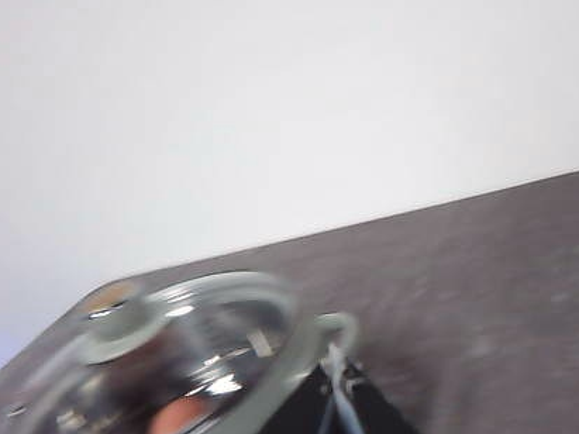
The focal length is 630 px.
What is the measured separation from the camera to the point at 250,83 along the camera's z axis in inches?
34.41

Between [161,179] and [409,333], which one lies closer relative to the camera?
[409,333]

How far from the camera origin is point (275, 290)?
1.599 feet

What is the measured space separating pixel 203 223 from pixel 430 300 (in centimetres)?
48.3

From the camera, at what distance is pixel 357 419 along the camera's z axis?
9.9 centimetres

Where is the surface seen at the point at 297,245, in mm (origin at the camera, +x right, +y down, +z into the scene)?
(12, 43, 936)

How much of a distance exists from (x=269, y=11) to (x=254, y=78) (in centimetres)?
9.0

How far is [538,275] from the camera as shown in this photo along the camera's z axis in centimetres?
58.8

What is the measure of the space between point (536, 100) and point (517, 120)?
0.03 meters

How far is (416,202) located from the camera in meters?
0.86

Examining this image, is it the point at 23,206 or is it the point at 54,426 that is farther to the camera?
the point at 23,206

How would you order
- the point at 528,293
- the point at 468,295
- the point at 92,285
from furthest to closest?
the point at 92,285
the point at 468,295
the point at 528,293

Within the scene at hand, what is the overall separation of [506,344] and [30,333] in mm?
1052

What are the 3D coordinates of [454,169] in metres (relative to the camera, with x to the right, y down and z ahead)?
(0.215, -0.062, 0.821)

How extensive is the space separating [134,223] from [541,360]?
2.457 ft

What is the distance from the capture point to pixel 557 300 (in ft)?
1.77

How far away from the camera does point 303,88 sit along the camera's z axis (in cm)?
84.7

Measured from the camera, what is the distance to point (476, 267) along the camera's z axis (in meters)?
0.65

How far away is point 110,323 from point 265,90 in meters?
0.51

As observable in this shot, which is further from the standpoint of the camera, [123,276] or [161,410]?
[123,276]

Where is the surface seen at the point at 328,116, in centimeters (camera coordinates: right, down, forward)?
(5.3, -13.4, 85.2)

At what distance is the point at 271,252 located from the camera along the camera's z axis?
37.73 inches

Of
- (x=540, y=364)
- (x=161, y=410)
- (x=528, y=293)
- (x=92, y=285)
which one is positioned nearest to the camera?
(x=540, y=364)
